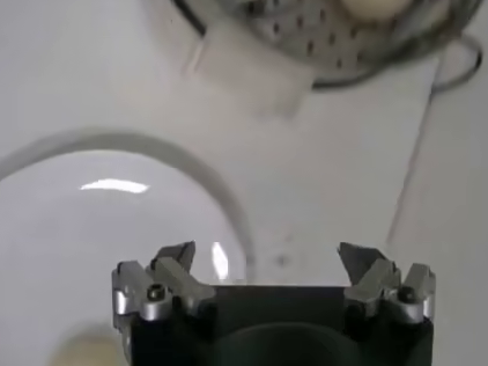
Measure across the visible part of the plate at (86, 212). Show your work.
True span ≈ 18.3 cm
Edges: (20, 170), (93, 328)
Span in the image = √((93 - 20)² + (328 - 170)²) = 174 px
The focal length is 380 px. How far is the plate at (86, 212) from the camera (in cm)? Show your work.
Distance = focal length · true span / span in the image = 380 · 18.3 / 174 = 40.0 cm
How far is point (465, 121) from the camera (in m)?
0.490
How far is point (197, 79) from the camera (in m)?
0.445
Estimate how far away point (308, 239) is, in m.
0.488
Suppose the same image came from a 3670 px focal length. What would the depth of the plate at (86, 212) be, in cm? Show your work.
Distance = focal length · true span / span in the image = 3670 · 18.3 / 174 = 386.0 cm
